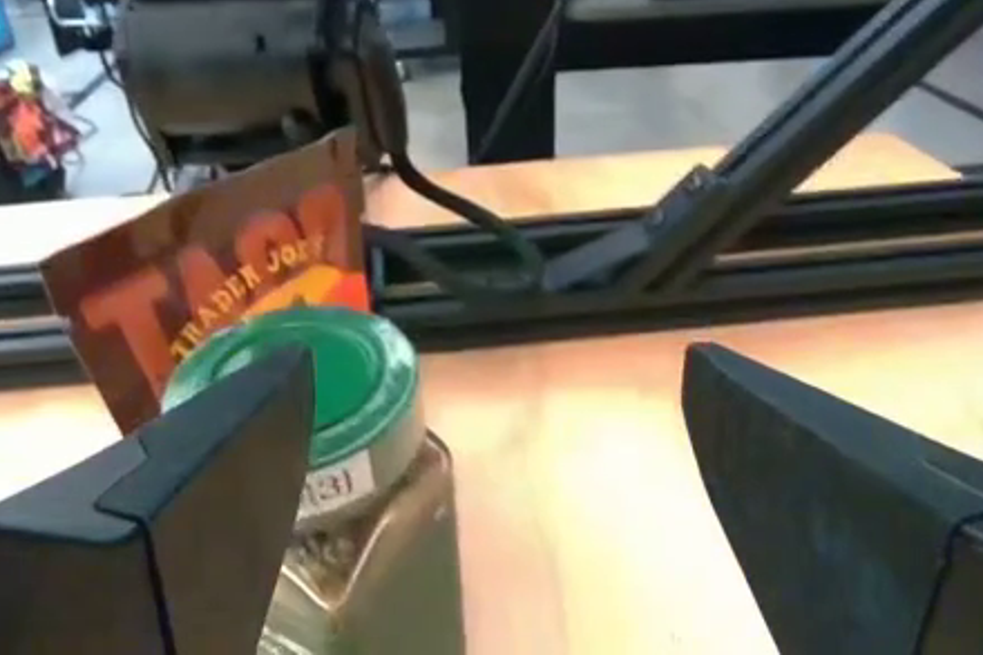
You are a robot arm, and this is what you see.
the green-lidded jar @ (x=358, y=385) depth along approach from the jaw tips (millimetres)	9
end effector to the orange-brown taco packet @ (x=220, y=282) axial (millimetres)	55
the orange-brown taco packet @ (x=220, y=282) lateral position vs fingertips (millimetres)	58 to the left
